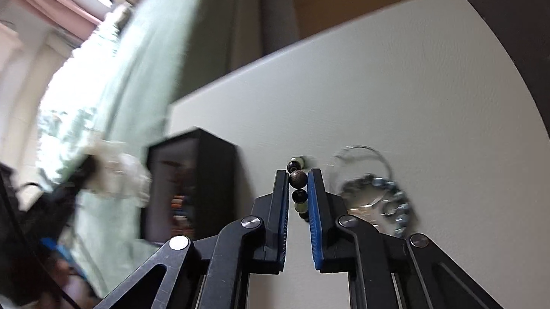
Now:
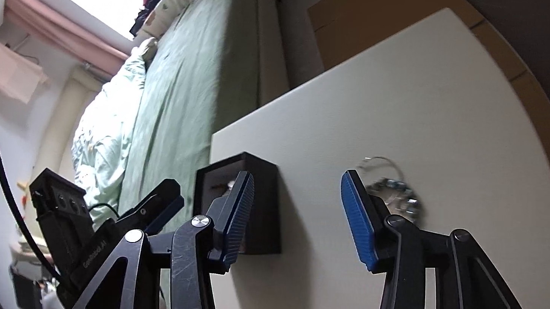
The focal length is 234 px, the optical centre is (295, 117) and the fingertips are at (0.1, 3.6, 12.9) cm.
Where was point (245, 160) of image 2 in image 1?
[200, 138]
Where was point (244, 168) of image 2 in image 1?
[197, 148]
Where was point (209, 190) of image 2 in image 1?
[161, 169]
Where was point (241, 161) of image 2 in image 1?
[195, 139]
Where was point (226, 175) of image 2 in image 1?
[178, 154]
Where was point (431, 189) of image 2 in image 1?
[425, 189]
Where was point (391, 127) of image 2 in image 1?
[380, 111]
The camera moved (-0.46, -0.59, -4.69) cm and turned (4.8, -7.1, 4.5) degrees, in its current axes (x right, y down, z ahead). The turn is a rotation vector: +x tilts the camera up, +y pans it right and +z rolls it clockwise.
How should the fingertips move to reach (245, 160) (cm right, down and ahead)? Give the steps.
Same point in image 1: (200, 138)
Lens distortion: too large to triangulate
Depth ≈ 25.1 cm
Right of the camera ≈ -5.5 cm
Down from the camera ≈ 4.7 cm
From the fingertips = (right, down, depth) - fingertips = (-5.5, 4.7, 25.1) - (0.1, 3.6, 12.9) = (-5.6, 1.1, 12.2) cm
Is that point where the fingertips would close? no
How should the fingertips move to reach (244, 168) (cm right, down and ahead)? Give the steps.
Same point in image 1: (197, 148)
Lens distortion: too large to triangulate
Depth ≈ 24.6 cm
Right of the camera ≈ -5.5 cm
Down from the camera ≈ 5.5 cm
From the fingertips = (right, down, depth) - fingertips = (-5.5, 5.5, 24.6) - (0.1, 3.6, 12.9) = (-5.6, 1.9, 11.7) cm
Is that point where the fingertips would close? no
